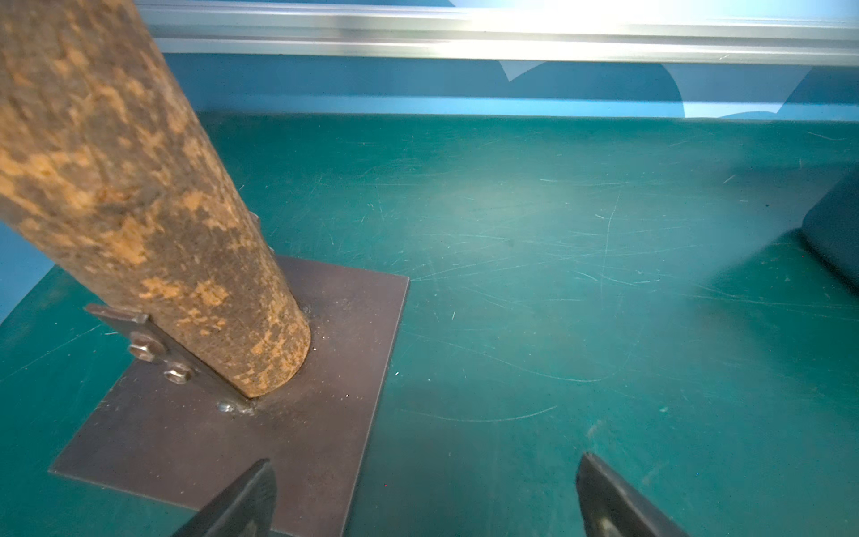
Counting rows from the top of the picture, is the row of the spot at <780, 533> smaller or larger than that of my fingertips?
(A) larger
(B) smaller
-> A
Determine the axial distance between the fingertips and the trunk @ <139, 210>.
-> 1.4 cm
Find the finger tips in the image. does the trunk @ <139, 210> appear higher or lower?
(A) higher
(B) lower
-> A
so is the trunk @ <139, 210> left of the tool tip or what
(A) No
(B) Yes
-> B
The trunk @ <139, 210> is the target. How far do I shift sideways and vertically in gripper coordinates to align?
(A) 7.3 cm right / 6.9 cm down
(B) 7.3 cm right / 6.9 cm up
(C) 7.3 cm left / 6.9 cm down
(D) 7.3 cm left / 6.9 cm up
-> D
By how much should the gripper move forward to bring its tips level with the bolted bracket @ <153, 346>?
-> 2.0 cm
